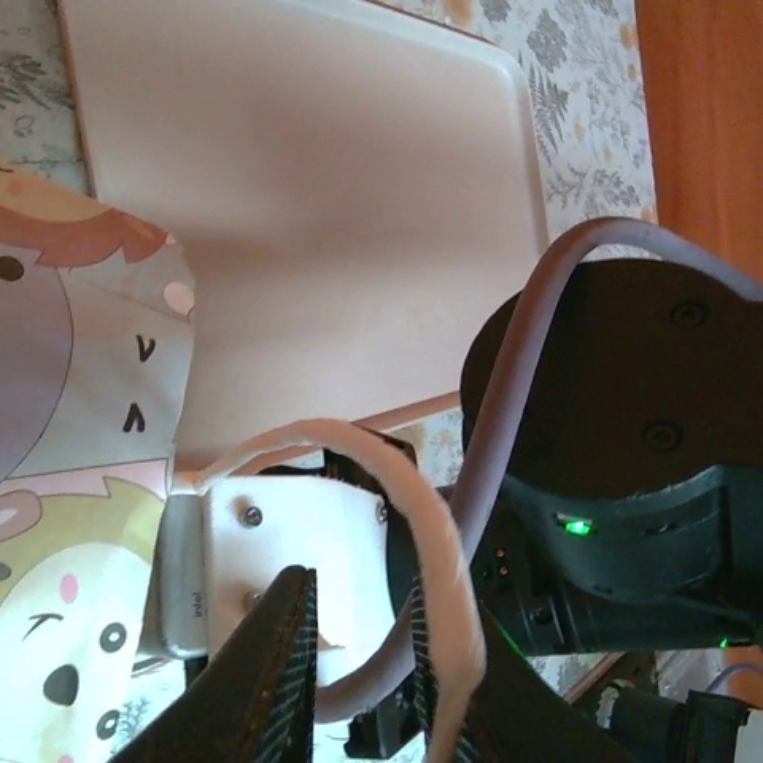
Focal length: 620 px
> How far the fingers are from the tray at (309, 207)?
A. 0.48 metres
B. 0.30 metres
B
